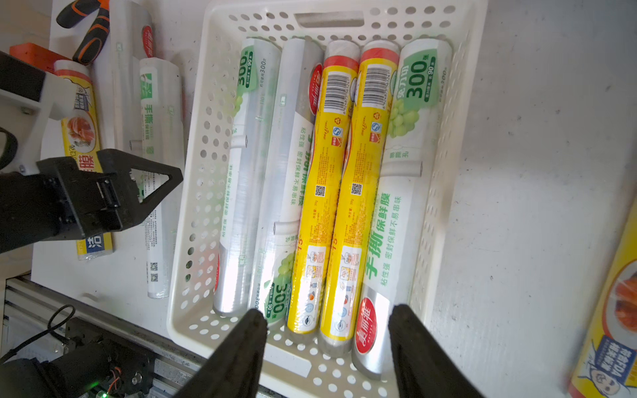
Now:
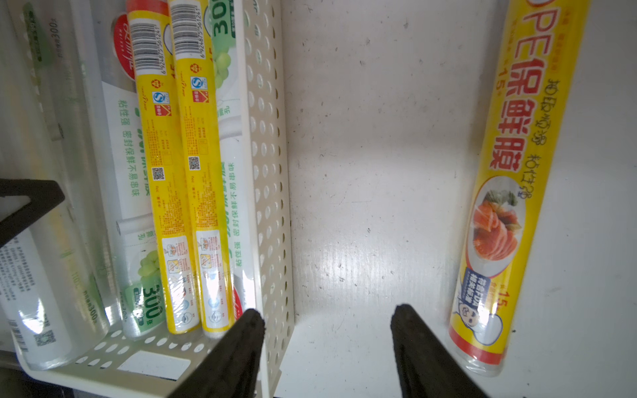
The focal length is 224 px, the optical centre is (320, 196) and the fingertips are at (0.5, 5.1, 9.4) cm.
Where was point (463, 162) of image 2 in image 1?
[600, 235]
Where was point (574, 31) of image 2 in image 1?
out of view
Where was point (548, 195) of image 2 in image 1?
out of view
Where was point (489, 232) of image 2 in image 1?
out of view
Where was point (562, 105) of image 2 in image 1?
out of view
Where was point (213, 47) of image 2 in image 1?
[401, 104]
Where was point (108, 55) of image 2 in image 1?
[304, 93]
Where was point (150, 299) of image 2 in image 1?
[279, 296]
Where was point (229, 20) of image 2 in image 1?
[425, 88]
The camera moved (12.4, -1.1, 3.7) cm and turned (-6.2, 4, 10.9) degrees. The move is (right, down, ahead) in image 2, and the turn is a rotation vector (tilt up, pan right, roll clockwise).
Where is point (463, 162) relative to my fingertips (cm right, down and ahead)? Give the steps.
Same point in image 1: (600, 235)
Lens distortion: small
Without the rotation = (600, 235) rotated by (6.2, -4, -10.9) degrees = (563, 161)
Parallax in x = 563 − 463 = 100 px
Pixels from centre = 563 − 320 = 243 px
Depth = (focal length × move right − pixels from centre × move ahead) / parallax = (224 × 12.4 − 243 × 3.7) / 100 = (2777.6 − 899.1) / 100 = 1878.5 / 100 = 18.8 cm
Right of the camera ≈ 12.1 cm
Down from the camera ≈ -2.7 cm
From the fingertips = (right, down, depth) − fingertips = (12.1, -2.7, 18.8) − (0.5, 5.1, 9.4) = (11.6, -7.8, 9.4) cm
Between the fingers? no
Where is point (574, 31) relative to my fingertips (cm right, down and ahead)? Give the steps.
Same point in image 1: out of view, so can't triangulate
Depth ≈ 13.0 cm
Right of the camera ≈ 14.9 cm
Down from the camera ≈ -9.1 cm
From the fingertips = (right, down, depth) − fingertips = (14.9, -9.1, 13.0) − (0.5, 5.1, 9.4) = (14.4, -14.2, 3.6) cm
Between the fingers? no
